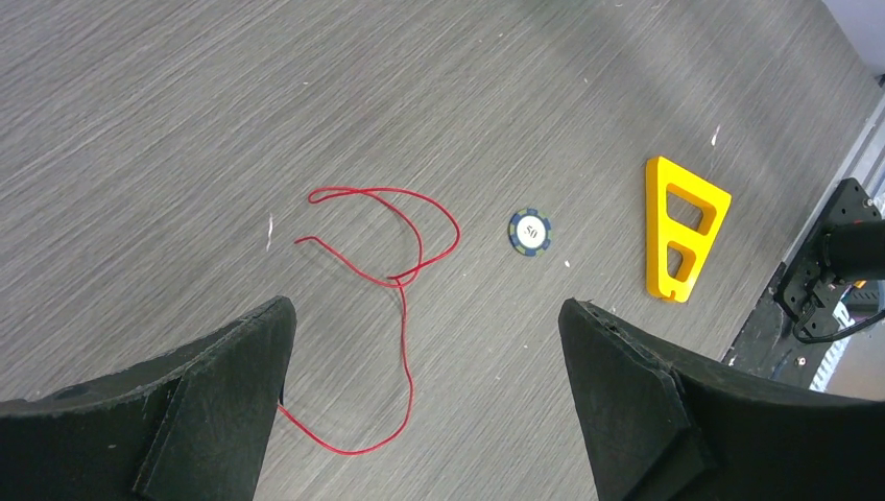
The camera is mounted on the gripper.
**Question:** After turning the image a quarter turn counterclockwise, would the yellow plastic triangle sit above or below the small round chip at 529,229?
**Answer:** above

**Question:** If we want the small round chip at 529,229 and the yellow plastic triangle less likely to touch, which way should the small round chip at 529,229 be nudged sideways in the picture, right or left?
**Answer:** left

